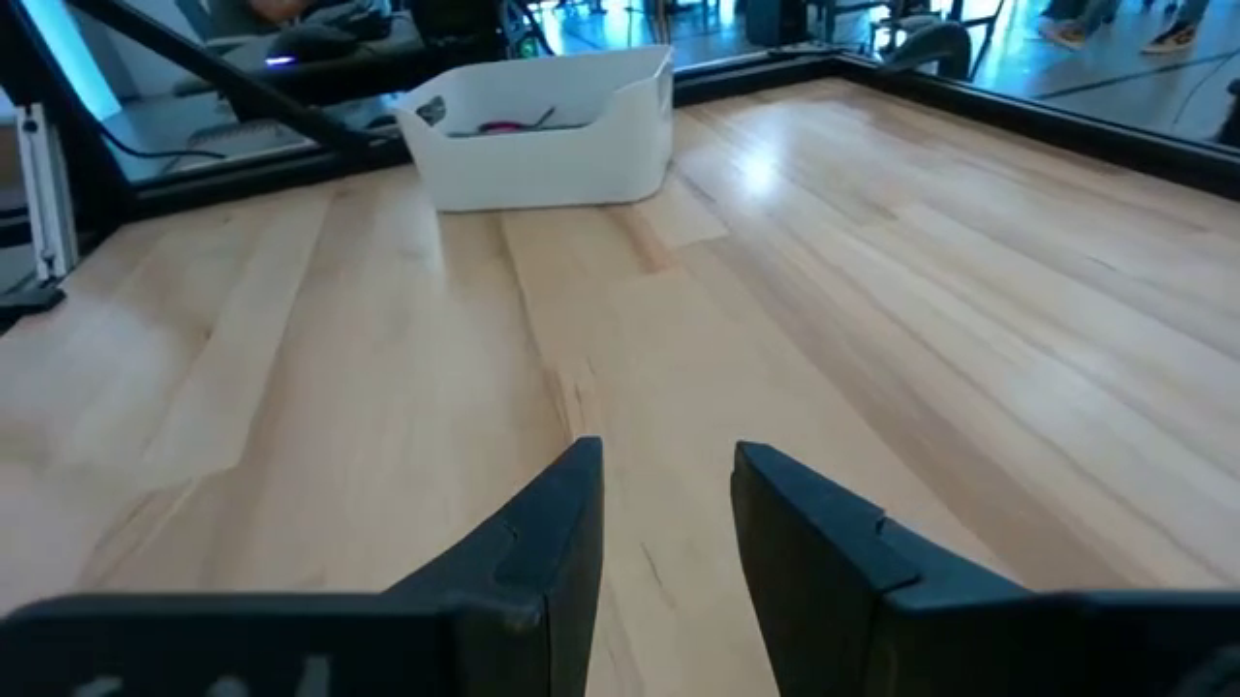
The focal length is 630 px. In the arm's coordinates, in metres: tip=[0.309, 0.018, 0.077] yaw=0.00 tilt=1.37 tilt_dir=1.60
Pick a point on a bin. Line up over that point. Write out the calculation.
Bin: pixel (547, 132)
Spot straight below the gripper: below the image
Error right in the image ≈ -0.061 m
Error up in the image ≈ 0.353 m
Image right, in the arm's axes = (cos(yaw), sin(yaw)) = (cos(0.00), sin(0.00)) = (1.000, 0.000)
Image up, in the arm's axes = (-sin(yaw), cos(yaw)) = (0.000, 1.000)
Move = error right × image right + error up × image up = -0.061 × (1.000, 0.000) + 0.353 × (0.000, 1.000) = (-0.061, 0.353) m
New position = tip + move = (0.309, 0.018) + (-0.061, 0.353) = (0.248, 0.371) m
Distance to move = √((-0.061)² + 0.353²) = 0.358 m
Lined up already (within 0.02 m)? 0.358 ≥ 0.02, so no
